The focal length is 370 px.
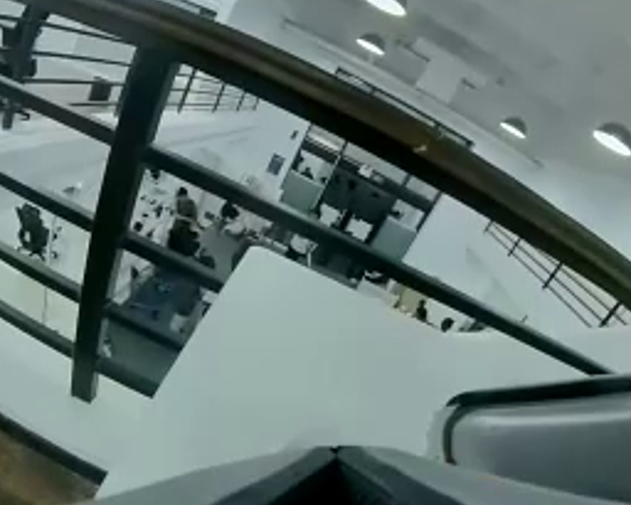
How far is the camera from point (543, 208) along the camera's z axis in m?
0.56

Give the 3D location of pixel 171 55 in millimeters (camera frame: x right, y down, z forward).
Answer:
(-227, -309, 533)

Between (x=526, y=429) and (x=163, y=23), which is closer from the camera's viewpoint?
(x=526, y=429)

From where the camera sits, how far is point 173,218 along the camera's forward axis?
5692 millimetres

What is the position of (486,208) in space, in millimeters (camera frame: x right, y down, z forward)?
(279, -75, 572)

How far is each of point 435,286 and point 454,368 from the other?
211 mm

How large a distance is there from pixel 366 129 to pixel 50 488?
104.0 centimetres

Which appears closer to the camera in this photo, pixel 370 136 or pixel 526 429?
pixel 526 429

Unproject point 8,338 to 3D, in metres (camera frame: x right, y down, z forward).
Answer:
(-0.879, 0.235, 0.884)

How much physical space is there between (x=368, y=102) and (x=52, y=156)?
8.303 feet

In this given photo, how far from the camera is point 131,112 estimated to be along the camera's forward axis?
57.9 cm

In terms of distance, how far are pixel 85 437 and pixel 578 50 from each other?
6024mm

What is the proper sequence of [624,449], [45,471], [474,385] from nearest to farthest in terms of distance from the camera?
1. [624,449]
2. [474,385]
3. [45,471]

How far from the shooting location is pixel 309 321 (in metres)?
0.41

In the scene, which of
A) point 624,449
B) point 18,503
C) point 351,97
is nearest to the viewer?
point 624,449

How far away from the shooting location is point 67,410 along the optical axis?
2.653 feet

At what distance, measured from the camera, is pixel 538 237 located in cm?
57.9

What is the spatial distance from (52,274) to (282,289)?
0.62 metres

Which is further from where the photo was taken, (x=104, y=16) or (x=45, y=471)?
(x=45, y=471)

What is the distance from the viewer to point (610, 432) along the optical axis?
0.08m

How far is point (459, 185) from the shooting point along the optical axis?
56.2 centimetres

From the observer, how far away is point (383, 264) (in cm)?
64.9

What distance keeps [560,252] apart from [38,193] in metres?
0.99
